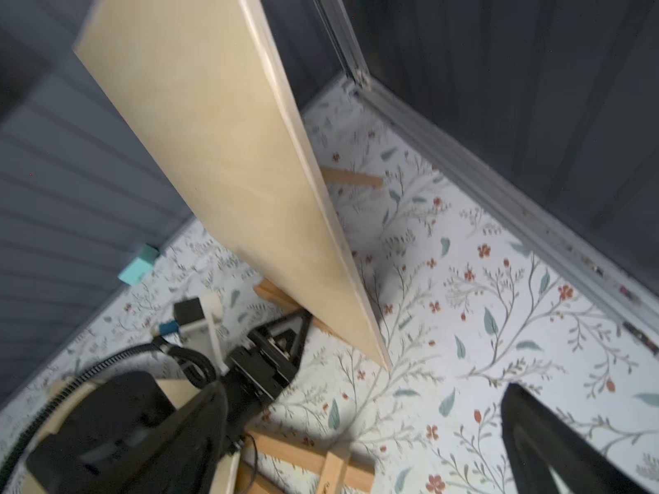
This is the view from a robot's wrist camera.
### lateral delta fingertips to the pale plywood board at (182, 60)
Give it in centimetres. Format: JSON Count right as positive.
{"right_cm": -10.0}

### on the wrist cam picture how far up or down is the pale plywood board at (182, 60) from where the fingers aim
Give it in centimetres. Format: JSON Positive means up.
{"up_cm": 10.3}

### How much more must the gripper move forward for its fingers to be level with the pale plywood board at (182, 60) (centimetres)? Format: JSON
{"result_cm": 10.9}

